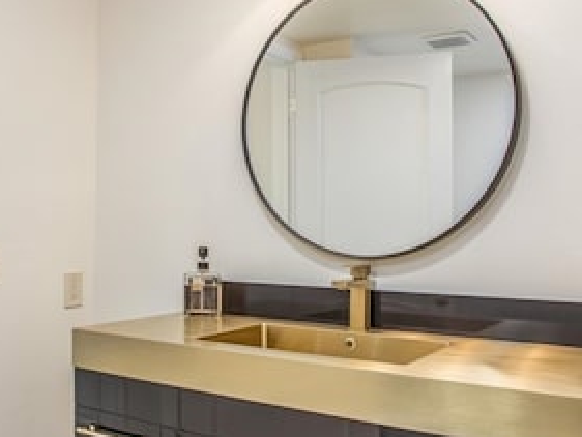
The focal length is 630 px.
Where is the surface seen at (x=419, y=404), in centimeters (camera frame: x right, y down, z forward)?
(22, 33, 114)

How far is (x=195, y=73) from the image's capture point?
209cm

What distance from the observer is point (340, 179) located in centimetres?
185

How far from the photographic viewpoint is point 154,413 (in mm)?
1452

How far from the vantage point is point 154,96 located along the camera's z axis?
7.14 ft

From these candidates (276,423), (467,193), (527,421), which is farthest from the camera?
(467,193)

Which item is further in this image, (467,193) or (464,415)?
(467,193)

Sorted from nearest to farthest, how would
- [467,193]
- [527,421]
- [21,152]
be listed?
[527,421] < [467,193] < [21,152]

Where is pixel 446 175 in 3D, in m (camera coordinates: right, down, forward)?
(0.39, -0.11, 1.70)

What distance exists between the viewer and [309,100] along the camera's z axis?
1.91m

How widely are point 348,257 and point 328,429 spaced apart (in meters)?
0.66

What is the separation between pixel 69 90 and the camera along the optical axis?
220cm

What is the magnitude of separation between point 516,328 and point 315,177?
68 centimetres

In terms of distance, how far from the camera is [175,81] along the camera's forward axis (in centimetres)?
213

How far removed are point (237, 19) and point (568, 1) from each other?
3.05 ft

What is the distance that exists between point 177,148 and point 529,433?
1.44m

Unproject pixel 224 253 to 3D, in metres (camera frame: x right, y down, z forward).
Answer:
(-0.22, 0.11, 2.02)

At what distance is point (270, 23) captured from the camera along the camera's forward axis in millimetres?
1955

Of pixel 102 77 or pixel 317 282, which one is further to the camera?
pixel 102 77

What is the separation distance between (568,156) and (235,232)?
3.12 ft

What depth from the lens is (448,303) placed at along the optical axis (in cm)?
166

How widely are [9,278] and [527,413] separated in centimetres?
159

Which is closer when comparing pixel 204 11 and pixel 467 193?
pixel 467 193
